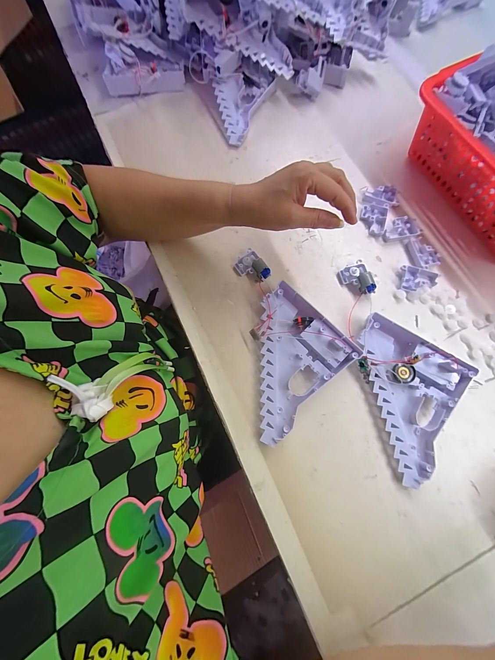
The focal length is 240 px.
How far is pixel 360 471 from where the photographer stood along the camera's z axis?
11.37 inches

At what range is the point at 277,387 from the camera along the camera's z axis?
302 millimetres

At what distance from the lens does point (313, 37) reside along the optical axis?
401 mm

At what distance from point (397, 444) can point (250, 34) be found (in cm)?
62.0

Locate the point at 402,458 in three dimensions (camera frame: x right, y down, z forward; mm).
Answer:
(179, 149, 283)

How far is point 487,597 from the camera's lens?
253 mm

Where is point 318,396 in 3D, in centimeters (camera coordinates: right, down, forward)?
(9.0, 8.4, 30.9)

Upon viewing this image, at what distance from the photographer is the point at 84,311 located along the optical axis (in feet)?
0.745

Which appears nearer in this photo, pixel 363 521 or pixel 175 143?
pixel 363 521

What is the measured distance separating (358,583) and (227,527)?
513 mm

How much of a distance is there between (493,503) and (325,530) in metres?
0.197

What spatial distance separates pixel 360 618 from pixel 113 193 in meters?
0.542

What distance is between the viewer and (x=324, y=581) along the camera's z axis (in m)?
0.263

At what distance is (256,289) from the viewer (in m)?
0.347

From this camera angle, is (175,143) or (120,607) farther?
(175,143)

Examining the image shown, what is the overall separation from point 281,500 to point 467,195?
0.479m

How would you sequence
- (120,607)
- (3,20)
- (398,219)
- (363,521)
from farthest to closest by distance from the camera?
(3,20) → (398,219) → (363,521) → (120,607)

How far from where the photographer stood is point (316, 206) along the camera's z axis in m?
0.261

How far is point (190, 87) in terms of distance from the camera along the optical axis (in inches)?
16.35

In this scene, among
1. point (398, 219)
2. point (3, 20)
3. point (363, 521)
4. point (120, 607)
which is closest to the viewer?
point (120, 607)

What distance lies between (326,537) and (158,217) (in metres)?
0.419

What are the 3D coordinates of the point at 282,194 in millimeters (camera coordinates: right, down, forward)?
(35, -135, 242)
